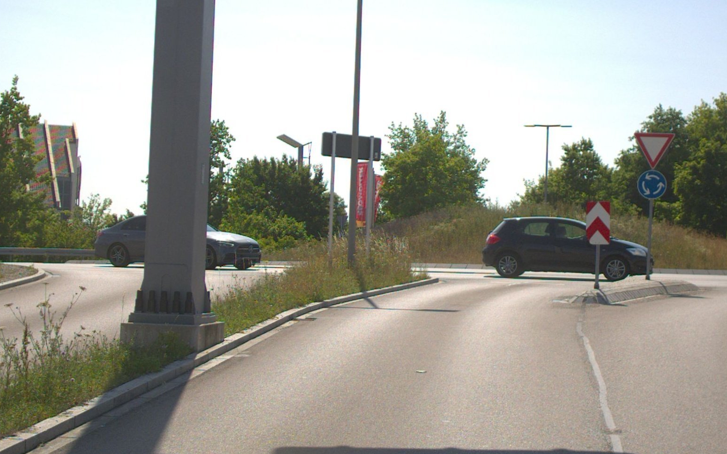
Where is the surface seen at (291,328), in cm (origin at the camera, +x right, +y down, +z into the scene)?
(-91, 128, 2030)

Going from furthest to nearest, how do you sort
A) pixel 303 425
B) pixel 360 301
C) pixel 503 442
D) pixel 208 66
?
pixel 360 301 > pixel 208 66 > pixel 303 425 > pixel 503 442

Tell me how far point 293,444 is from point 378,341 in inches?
314

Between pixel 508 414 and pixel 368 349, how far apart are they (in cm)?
554

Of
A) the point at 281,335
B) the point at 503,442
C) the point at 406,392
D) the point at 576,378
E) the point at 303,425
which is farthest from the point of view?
the point at 281,335

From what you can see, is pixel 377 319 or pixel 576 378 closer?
pixel 576 378

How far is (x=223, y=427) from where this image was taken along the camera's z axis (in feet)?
37.4

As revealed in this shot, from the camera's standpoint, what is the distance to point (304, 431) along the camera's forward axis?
11.1 meters

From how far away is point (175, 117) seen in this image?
654 inches

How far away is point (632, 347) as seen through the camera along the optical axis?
18014 millimetres

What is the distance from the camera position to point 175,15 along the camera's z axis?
54.7ft

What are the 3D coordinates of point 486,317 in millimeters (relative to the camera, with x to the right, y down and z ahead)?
(1772, 1284, 23004)

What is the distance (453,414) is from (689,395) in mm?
2456

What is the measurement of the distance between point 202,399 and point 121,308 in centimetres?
1121

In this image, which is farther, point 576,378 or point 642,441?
point 576,378

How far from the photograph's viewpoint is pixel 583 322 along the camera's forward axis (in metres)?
22.0

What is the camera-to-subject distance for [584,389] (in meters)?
13.9

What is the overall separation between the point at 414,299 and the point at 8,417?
646 inches

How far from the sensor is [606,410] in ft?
40.7

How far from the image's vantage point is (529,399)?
1320cm

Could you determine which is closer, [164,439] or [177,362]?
[164,439]

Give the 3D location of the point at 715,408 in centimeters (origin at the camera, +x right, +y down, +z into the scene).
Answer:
(277, 142, 1261)

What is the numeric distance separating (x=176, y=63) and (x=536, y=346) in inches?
201
